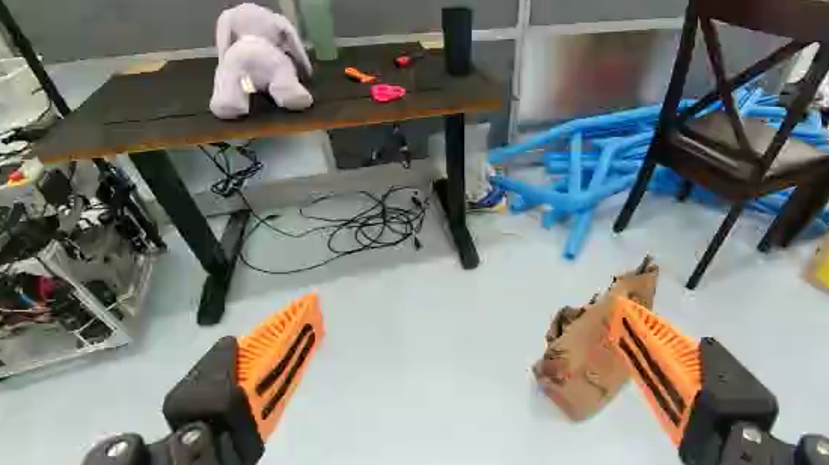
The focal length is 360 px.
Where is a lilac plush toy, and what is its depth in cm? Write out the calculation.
Position in the image: (256, 63)
Edges: (217, 61), (309, 61)
Size in the image = 309 − 217 = 92 px
Real size ≈ 22.8 cm
Depth = focal length × real size / size in the image = 360 × 22.8 / 92 = 89.2 cm
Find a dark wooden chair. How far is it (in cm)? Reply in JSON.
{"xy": [749, 157], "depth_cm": 100.8}
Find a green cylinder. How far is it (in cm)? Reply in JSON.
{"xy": [318, 30], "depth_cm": 113.2}
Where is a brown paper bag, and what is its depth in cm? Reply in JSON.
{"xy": [582, 358], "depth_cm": 86.3}
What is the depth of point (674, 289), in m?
1.304
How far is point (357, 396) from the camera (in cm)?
100.6
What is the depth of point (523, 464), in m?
0.884
